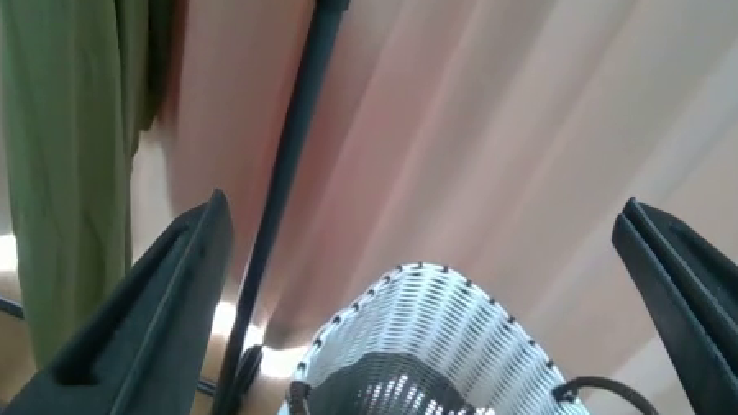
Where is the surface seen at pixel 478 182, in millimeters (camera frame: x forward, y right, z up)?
(706, 144, 32)

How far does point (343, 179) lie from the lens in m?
0.755

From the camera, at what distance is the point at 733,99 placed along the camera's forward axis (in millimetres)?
574

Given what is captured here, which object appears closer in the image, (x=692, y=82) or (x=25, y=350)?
(x=692, y=82)

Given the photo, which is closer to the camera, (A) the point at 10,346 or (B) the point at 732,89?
(B) the point at 732,89

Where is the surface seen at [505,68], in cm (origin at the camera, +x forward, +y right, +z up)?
(60.1, 15.3, 15.5)

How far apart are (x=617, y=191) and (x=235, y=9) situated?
504 mm

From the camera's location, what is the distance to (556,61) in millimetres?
584

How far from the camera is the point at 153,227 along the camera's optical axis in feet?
2.870

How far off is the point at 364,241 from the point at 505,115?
0.981ft

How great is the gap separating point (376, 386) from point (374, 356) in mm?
70

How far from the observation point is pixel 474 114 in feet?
2.116

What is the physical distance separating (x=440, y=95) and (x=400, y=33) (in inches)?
3.38

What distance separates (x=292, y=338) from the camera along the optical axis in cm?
103.5

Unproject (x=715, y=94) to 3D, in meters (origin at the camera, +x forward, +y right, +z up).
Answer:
(0.575, 0.379, 0.124)

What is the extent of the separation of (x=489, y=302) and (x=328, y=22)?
1.251 ft

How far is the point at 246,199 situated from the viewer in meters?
0.784

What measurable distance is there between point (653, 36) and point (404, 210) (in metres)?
0.372

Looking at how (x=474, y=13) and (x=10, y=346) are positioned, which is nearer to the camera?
(x=474, y=13)

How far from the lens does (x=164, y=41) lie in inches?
25.49

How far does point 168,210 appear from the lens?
0.841 m
